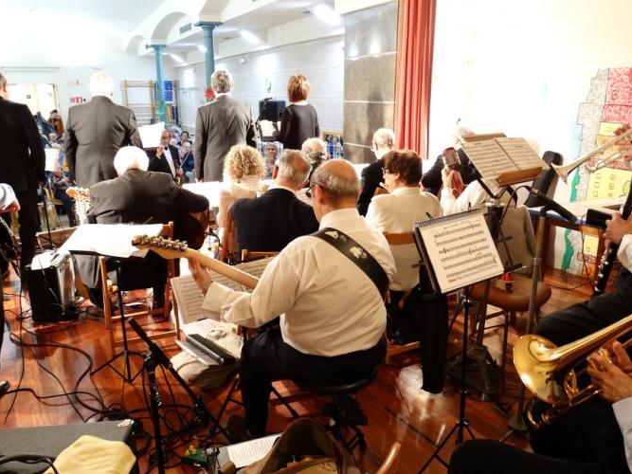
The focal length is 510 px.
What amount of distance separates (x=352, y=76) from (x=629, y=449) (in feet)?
17.5

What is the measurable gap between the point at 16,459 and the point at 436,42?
4.89m

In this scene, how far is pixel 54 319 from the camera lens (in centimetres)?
342

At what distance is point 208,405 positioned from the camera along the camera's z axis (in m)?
2.56

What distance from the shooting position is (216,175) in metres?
4.65

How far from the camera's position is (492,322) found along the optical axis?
3.51 metres

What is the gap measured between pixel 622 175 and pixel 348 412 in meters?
3.12

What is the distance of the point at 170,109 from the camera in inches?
623

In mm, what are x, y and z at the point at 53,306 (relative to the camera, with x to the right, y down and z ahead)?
(-1792, 476, 3386)

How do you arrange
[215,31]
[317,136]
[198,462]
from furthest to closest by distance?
1. [215,31]
2. [317,136]
3. [198,462]

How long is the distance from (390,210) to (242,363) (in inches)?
46.8

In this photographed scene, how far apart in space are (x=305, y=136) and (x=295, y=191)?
7.75 feet

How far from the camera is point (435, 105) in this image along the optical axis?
5.22 meters

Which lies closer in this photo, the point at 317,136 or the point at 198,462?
the point at 198,462

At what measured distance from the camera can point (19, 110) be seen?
140 inches

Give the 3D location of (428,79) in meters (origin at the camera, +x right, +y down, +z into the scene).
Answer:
(1.12, -1.58, 5.12)

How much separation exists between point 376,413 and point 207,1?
757 centimetres

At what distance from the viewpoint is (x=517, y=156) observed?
7.49 ft

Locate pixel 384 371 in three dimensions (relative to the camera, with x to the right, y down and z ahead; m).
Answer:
(0.39, 0.76, 2.89)

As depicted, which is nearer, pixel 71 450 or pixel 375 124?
pixel 71 450

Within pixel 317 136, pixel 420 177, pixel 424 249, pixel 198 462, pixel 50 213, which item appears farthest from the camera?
pixel 50 213

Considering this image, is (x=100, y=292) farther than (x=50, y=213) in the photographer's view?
No

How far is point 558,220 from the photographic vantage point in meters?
3.53
